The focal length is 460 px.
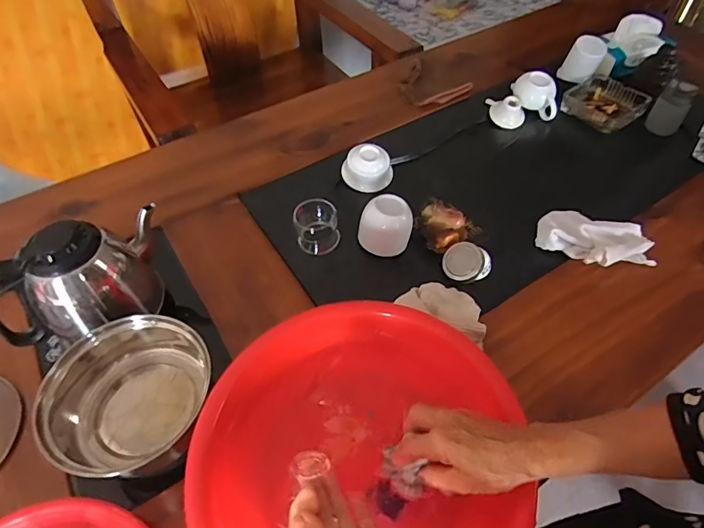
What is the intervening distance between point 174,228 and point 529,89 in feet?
2.220

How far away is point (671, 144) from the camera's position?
80.2cm

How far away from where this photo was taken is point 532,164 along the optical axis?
2.744 ft

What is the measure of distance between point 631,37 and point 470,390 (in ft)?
2.853

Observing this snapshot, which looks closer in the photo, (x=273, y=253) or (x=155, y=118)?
(x=273, y=253)

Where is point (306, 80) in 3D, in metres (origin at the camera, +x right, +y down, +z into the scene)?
(-0.146, -0.593, 1.495)

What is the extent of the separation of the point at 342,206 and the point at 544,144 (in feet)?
1.341

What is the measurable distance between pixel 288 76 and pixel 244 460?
4.282ft

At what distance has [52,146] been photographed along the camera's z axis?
4.962 ft

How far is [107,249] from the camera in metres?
0.544

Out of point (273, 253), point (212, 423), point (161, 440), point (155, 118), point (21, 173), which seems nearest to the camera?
point (212, 423)

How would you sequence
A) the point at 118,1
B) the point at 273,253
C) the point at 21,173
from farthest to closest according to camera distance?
the point at 21,173
the point at 118,1
the point at 273,253

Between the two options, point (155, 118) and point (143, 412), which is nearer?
point (143, 412)

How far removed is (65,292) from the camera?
1.729 feet

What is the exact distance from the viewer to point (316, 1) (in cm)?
139.7

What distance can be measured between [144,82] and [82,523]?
97.9 cm

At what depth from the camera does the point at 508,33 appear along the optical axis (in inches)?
39.91

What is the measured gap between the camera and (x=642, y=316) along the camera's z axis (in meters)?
0.586

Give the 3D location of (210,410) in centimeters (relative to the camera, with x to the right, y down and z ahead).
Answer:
(-13.4, 13.9, 44.2)

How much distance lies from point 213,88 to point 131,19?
30.6cm

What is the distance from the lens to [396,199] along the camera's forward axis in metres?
0.651

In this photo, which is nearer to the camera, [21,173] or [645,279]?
[645,279]

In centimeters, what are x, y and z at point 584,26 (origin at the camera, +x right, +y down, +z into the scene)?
(52.7, -53.8, 101.5)
